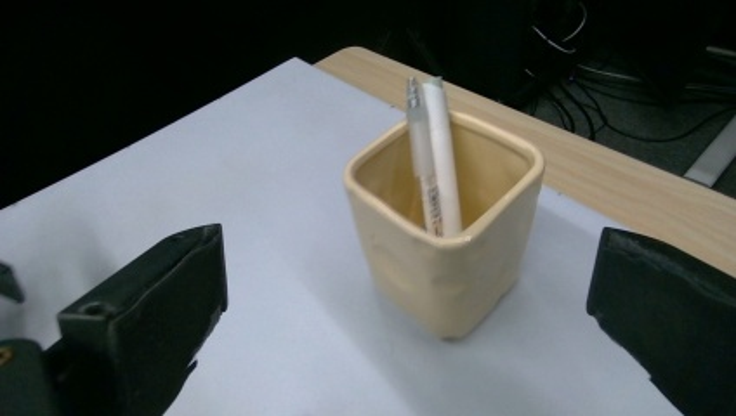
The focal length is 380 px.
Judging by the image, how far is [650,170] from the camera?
12.93 inches

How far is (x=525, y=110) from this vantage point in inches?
55.14

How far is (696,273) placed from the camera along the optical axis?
65mm

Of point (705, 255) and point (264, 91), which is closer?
point (705, 255)

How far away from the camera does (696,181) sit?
104.8 cm

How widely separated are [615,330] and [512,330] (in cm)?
16.7

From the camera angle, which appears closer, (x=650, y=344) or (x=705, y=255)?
(x=650, y=344)

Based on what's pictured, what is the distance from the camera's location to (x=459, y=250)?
0.160 m

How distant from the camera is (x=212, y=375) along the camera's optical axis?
24.9cm

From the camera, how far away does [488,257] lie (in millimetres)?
181

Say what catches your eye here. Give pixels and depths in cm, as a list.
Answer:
- white pen [427,156]: 21.0 cm
- cream square cup [443,252]: 16.0 cm

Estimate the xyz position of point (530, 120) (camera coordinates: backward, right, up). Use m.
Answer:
(-0.400, 0.173, 0.093)

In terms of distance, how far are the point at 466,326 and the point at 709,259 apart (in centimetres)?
19.2

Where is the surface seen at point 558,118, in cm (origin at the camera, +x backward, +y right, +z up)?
(-134.4, 68.1, 32.0)

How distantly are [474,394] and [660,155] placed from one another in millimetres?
1303

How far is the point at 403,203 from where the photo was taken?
0.251m

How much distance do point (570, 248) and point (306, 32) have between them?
109.2cm
